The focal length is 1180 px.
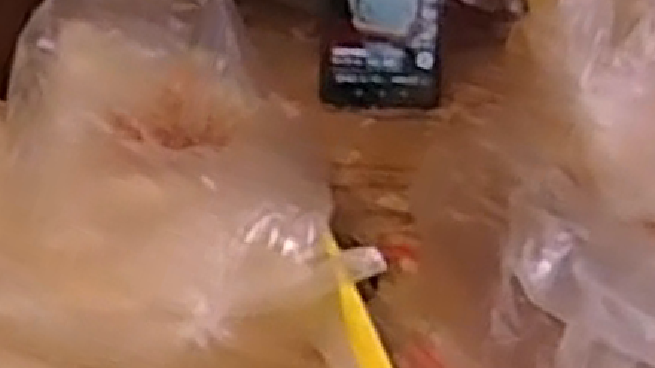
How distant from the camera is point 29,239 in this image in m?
0.588

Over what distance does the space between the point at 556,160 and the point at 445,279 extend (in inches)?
3.75

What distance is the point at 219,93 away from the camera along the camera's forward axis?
698mm

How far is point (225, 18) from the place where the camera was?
2.346 ft

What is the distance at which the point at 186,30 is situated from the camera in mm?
704

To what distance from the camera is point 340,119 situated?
0.737 meters

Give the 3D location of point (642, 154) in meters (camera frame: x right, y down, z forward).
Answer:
(0.167, -0.016, 0.637)

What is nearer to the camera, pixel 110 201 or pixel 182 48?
pixel 110 201

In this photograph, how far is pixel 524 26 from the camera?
748 mm

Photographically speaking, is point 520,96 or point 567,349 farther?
point 520,96

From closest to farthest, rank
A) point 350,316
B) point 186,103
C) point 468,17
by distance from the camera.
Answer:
point 350,316
point 186,103
point 468,17

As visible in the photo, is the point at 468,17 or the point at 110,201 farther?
the point at 468,17

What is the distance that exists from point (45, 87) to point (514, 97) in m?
0.279

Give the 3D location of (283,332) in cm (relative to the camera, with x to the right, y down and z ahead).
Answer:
(-2.2, 7.4, 58.3)

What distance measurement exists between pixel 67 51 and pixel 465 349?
299 mm

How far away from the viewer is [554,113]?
2.221 ft

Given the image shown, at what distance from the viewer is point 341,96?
29.38 inches

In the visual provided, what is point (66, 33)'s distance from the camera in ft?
2.276

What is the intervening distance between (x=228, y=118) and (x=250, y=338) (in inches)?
6.45

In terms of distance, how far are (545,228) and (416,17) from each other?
0.650ft

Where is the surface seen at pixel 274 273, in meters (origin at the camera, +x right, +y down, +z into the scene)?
(-0.024, 0.041, 0.539)

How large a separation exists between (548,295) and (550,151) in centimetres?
11.1

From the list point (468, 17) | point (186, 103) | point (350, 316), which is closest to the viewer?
point (350, 316)
